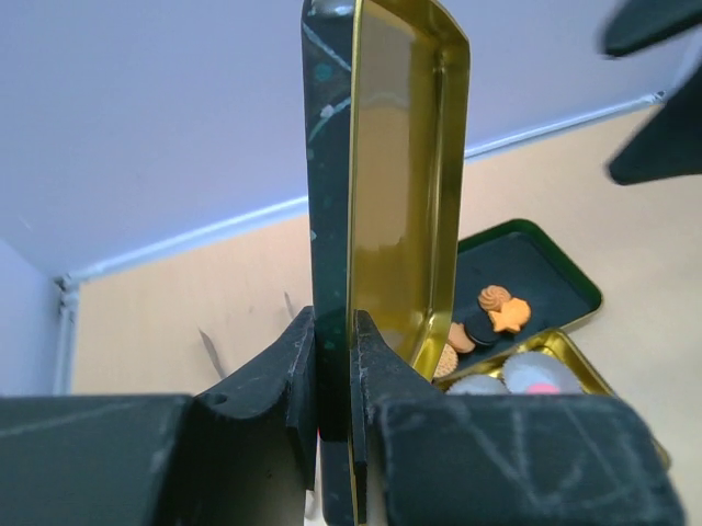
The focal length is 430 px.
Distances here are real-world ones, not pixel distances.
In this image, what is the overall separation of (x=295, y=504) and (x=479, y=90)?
2.374 feet

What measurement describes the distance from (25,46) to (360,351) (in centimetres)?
55.6

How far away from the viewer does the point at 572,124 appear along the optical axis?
79.7 centimetres

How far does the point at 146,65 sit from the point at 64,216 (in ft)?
0.869

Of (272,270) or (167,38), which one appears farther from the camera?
(272,270)

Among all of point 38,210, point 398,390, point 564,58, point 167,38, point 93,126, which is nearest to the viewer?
point 398,390

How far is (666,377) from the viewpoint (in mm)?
498

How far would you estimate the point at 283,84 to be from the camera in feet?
1.884

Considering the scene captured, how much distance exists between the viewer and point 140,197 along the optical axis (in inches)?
24.89

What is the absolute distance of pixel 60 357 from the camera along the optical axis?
60.4 centimetres

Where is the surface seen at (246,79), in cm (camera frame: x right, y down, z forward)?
(-14.0, -24.6, 55.3)

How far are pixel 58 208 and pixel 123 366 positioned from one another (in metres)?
0.245

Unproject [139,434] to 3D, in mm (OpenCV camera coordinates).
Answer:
(-17, 13, 33)

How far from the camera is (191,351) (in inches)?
22.75

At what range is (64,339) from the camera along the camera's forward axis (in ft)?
2.044

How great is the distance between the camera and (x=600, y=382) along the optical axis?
454 millimetres

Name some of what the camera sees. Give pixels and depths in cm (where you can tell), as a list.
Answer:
- lid (400, 164)
- tray (548, 264): 60.8 cm

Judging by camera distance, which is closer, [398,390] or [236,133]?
[398,390]
